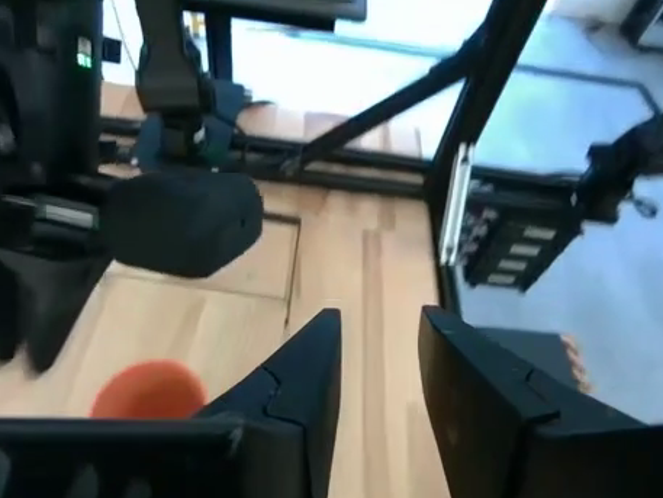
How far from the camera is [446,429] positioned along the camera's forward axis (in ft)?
0.26

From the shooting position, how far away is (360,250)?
626 mm

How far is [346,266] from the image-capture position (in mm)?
607

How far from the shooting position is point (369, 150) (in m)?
0.71

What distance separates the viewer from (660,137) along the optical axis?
1.900 ft

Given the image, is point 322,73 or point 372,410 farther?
point 322,73

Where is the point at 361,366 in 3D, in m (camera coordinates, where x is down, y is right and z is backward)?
(0.131, 0.034, -0.524)

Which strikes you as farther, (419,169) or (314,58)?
(314,58)

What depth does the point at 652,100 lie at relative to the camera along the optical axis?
245.7cm

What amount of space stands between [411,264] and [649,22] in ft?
9.82

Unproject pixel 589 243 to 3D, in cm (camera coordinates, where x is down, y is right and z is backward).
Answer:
(-2.2, 101.2, -183.8)

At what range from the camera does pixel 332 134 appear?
2.001ft

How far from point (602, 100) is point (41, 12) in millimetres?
2737

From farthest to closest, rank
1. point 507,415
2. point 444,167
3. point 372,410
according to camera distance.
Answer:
point 444,167 > point 372,410 > point 507,415

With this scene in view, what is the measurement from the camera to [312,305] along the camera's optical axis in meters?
0.56

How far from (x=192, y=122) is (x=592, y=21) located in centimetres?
321.9

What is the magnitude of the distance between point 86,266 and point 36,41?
85 millimetres

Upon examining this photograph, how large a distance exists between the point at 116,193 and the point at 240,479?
169 millimetres

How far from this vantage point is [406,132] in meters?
0.77

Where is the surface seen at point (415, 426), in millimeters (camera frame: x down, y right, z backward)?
(187, 89, -493)

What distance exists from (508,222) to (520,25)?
1.024ft

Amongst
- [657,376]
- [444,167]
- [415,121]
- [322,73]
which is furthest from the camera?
[322,73]
